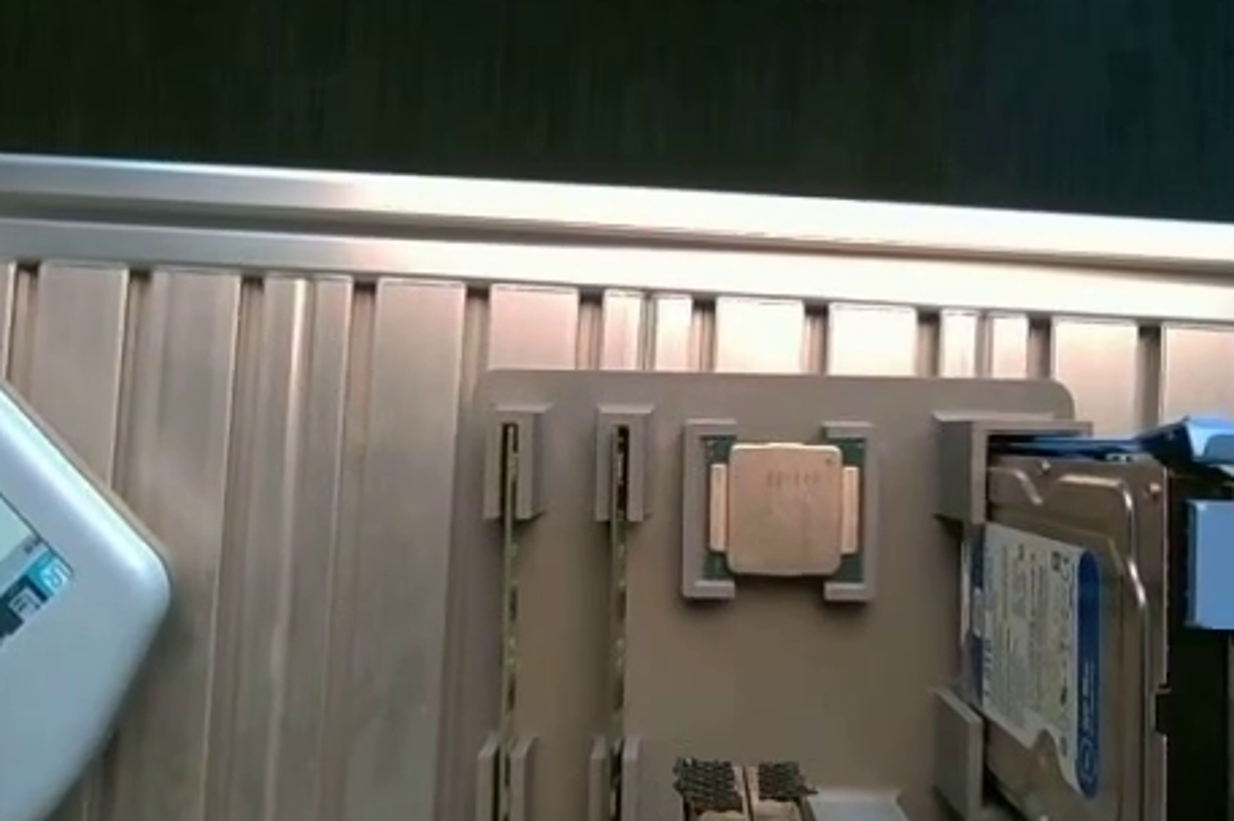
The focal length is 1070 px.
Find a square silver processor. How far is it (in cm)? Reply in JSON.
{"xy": [787, 484], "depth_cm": 35.3}
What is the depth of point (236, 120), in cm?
121.8
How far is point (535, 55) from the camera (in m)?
1.238
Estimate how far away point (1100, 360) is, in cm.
38.0
